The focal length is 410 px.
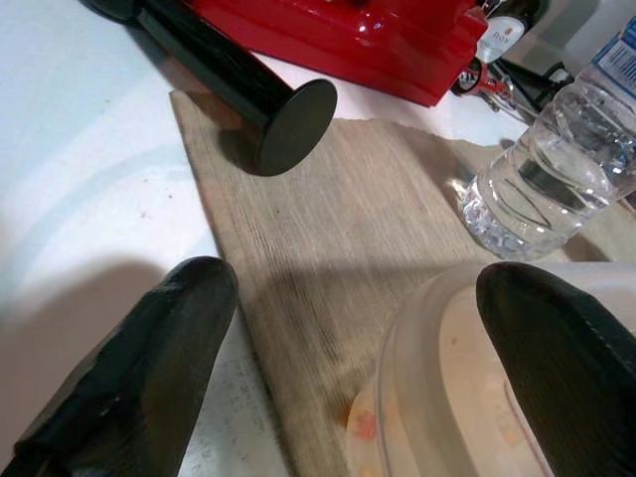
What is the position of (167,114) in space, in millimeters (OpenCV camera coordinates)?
(-73, -60, 191)

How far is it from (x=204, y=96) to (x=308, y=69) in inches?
3.72

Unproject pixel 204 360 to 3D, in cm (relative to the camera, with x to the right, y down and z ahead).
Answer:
(-2.4, 2.5, 8.4)

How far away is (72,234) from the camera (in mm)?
135

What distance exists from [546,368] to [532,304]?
0.040 feet

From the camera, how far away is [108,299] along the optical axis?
0.421 ft

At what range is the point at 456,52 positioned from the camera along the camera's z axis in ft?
0.973

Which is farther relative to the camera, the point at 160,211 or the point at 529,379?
the point at 160,211

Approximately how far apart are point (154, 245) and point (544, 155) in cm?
19.7

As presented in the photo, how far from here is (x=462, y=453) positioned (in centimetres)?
7.9

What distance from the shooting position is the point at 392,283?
185 millimetres

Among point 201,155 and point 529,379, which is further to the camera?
point 201,155

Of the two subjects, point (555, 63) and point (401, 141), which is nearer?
point (401, 141)

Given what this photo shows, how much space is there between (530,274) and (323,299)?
0.088 meters

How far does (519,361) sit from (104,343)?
79 millimetres

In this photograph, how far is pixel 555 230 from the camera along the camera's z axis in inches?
8.63

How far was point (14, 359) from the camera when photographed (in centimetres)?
10.7

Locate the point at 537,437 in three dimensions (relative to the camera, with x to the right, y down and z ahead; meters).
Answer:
(0.042, 0.039, 0.078)

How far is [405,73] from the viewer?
0.298 m

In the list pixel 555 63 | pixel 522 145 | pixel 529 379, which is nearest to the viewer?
pixel 529 379

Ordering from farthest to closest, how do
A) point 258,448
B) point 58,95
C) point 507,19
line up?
point 507,19, point 58,95, point 258,448

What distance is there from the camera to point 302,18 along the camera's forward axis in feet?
0.775

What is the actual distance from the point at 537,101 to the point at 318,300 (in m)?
0.462
